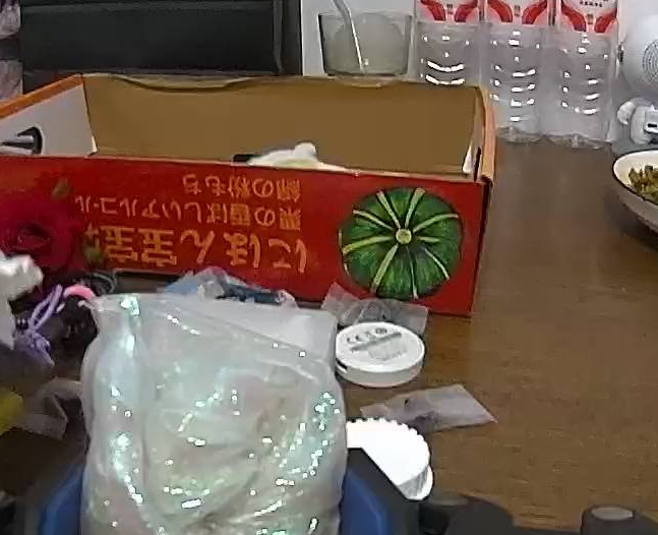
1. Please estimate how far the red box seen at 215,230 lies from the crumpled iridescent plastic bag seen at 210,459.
Approx. 26.5 cm
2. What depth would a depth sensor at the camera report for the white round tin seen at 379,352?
Approx. 32.6 cm
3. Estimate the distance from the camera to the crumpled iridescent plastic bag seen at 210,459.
Approx. 11.9 cm
